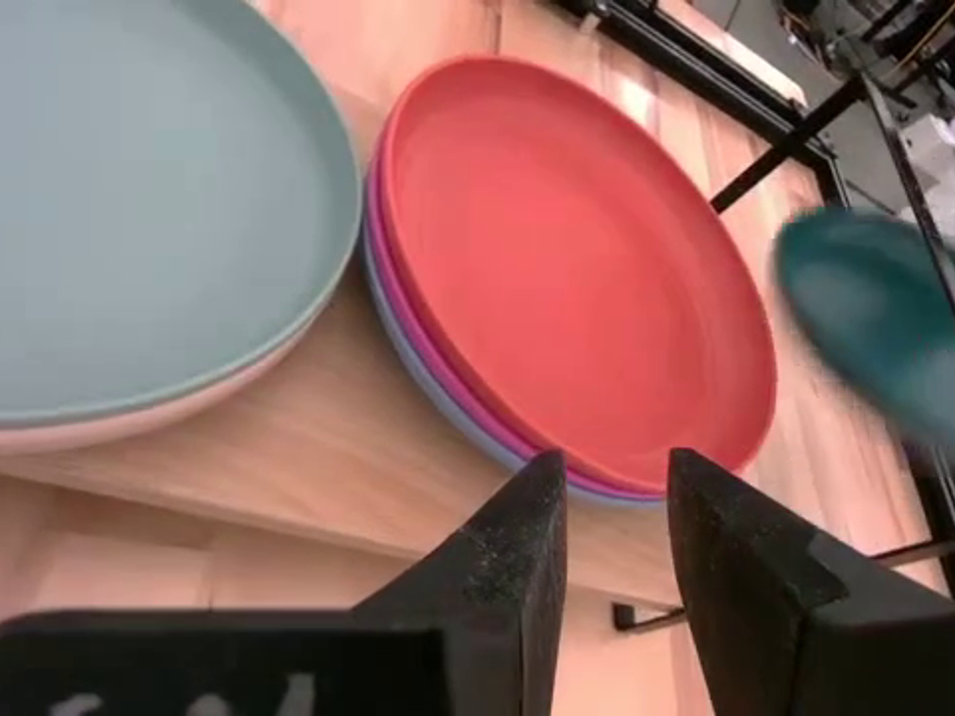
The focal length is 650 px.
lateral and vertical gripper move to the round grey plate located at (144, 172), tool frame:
Left: 15 cm; up: 4 cm.
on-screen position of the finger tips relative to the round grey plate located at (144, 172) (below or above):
Below.
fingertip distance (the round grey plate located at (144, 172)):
20 cm.
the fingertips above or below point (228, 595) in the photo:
Above.
